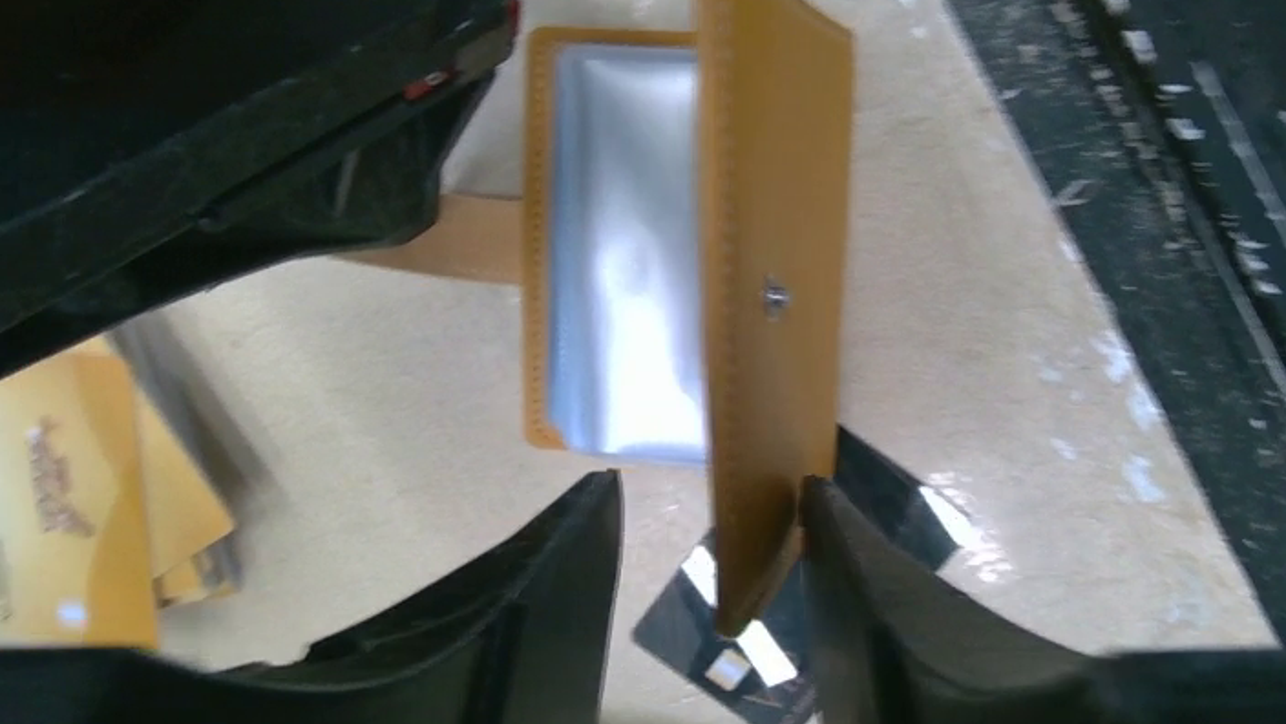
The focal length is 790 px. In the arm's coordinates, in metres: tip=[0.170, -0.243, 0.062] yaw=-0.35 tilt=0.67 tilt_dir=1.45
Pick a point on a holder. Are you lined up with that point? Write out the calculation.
Holder: pixel (777, 192)
Spot straight below the gripper: (753, 420)
Offset right in the picture ≈ 0.012 m
Offset up in the picture ≈ 0.055 m
Picture right, in the arm's axes = (cos(yaw), sin(yaw)) = (cos(-0.35), sin(-0.35)) = (0.939, -0.343)
Picture up, in the arm's axes = (-sin(yaw), cos(yaw)) = (0.343, 0.939)
Move = offset right × picture right + offset up × picture up = 0.012 × (0.939, -0.343) + 0.055 × (0.343, 0.939) = (0.030, 0.048) m
Goal = tip + move = (0.170, -0.243) + (0.030, 0.048) = (0.200, -0.195) m
Length of the move = √(0.030² + 0.048²) = 0.057 m
Lined up (within 0.02 m)? 0.057 ≥ 0.02, so no
